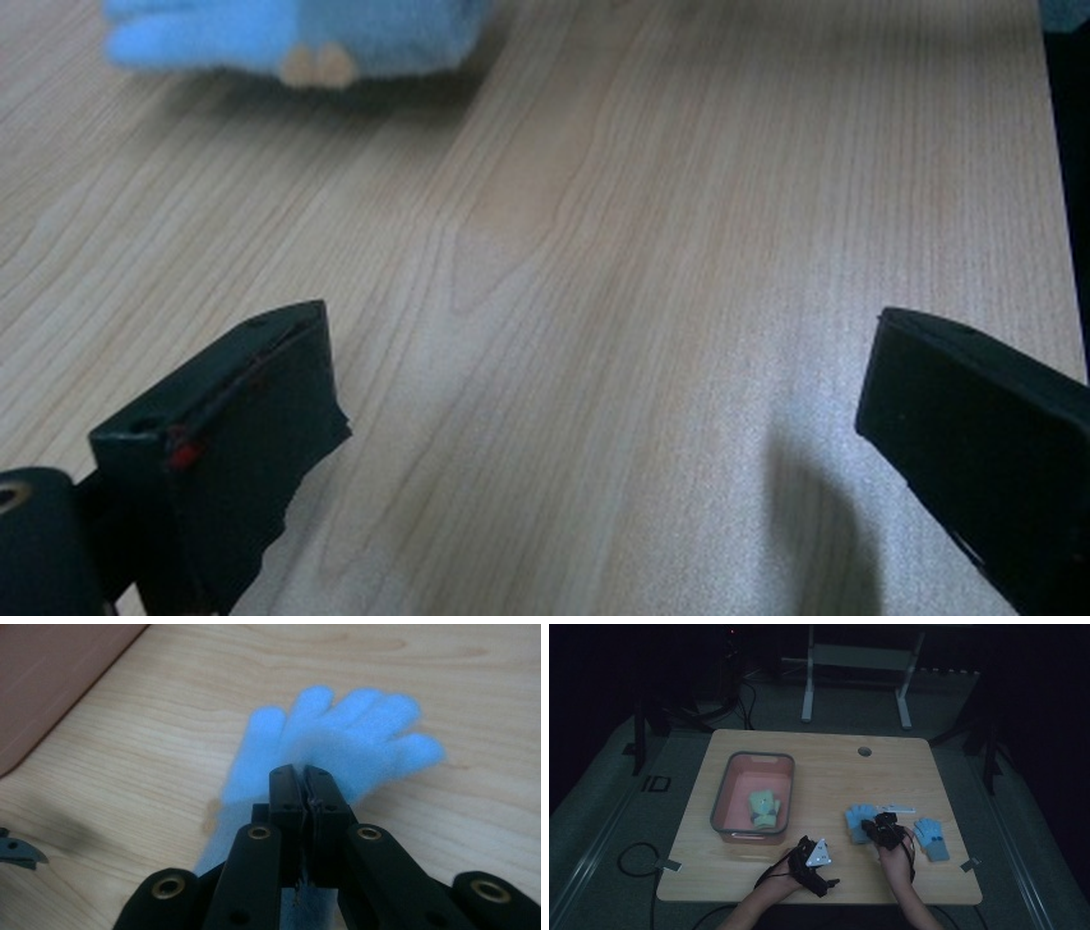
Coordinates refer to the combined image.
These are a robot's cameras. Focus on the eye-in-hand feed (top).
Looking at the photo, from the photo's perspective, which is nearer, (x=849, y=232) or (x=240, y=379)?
(x=240, y=379)

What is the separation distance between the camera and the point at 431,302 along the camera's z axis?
0.435 ft

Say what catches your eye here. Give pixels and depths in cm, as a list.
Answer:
- blue glove (296, 32): 13.7 cm

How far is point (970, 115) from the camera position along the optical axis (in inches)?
5.94

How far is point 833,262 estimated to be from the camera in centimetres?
12.9

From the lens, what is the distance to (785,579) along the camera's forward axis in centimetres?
9.6

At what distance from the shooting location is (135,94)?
0.19 m

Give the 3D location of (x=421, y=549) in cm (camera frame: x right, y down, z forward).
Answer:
(-2.3, 4.5, 10.3)

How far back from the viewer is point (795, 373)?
116mm

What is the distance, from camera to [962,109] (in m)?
0.15

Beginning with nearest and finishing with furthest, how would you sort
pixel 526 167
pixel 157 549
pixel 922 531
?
pixel 157 549
pixel 922 531
pixel 526 167

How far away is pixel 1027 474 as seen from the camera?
0.06 metres

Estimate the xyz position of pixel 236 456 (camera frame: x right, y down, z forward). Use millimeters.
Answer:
(-37, 18, 67)

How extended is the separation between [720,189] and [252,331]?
11.4 cm

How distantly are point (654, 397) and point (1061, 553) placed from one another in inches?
2.57

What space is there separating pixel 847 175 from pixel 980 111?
0.05m

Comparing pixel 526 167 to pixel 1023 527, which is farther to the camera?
pixel 526 167

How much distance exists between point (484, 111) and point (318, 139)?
51 millimetres
